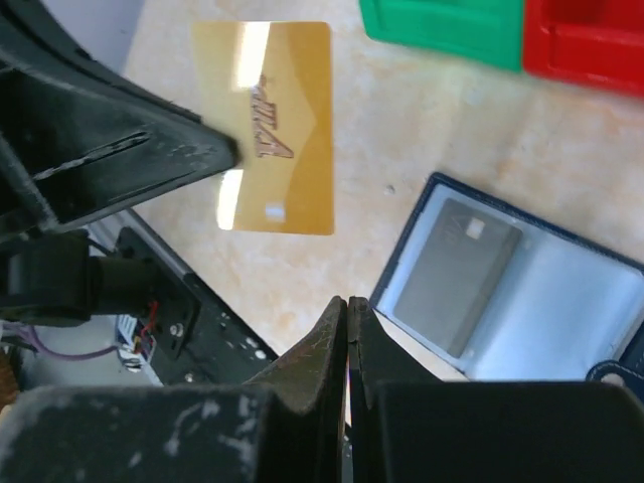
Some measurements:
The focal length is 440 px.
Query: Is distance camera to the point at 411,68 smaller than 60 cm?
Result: Yes
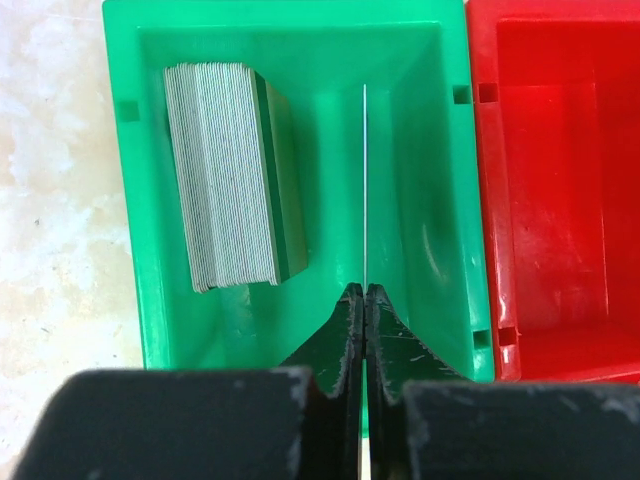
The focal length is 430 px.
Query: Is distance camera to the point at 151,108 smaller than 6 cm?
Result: No
